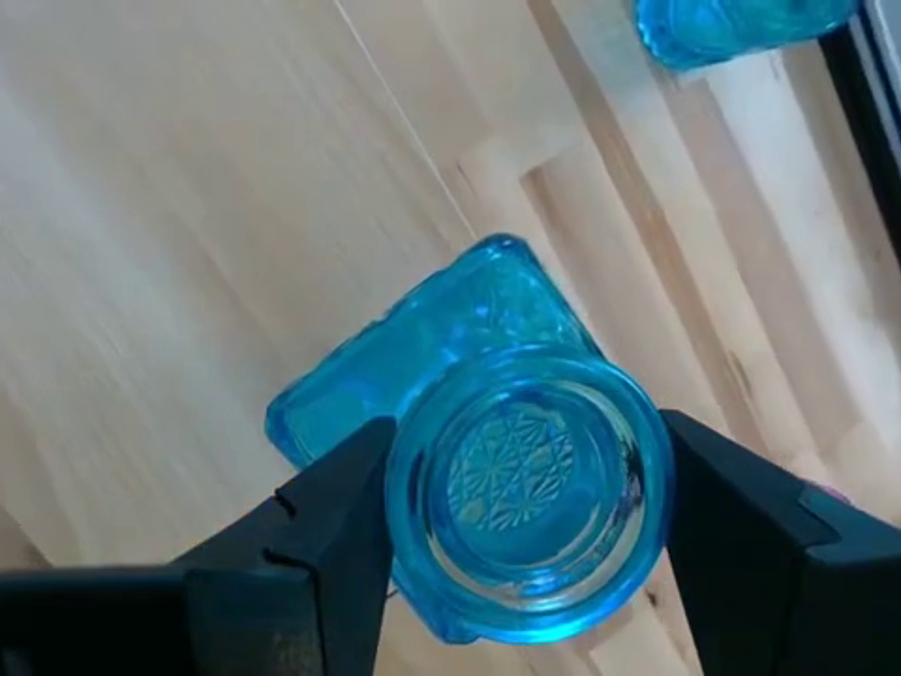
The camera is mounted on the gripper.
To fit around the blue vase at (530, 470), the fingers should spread 4.2 centimetres.
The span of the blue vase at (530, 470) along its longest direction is 6.5 centimetres.
